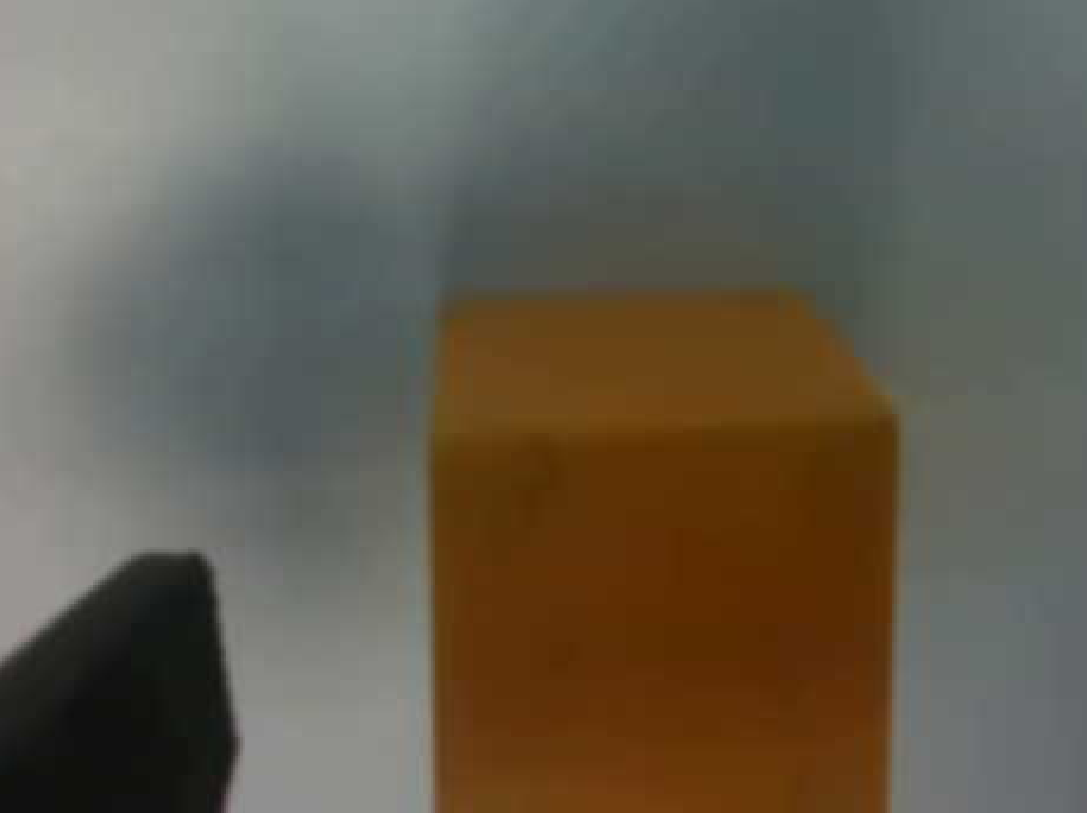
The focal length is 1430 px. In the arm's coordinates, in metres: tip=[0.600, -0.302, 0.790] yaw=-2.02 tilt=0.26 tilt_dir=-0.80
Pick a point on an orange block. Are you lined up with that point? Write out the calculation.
Orange block: pixel (664, 469)
Going straight down, the gripper lands at: (676, 619)
Gap right in the picture ≈ -0.002 m
Gap up in the picture ≈ 0.015 m
Picture right, in the arm's axes = (cos(yaw), sin(yaw)) = (cos(-2.02), sin(-2.02)) = (-0.434, -0.901)
Picture up, in the arm's axes = (-sin(yaw), cos(yaw)) = (0.901, -0.434)
Move = gap right × picture right + gap up × picture up = -0.002 × (-0.434, -0.901) + 0.015 × (0.901, -0.434) = (0.014, -0.005) m
Target = tip + move = (0.600, -0.302) + (0.014, -0.005) = (0.614, -0.307) m
Length of the move = √(0.014² + (-0.005)²) = 0.015 m
Lined up (within 0.02 m)? 0.015 < 0.02, so yes
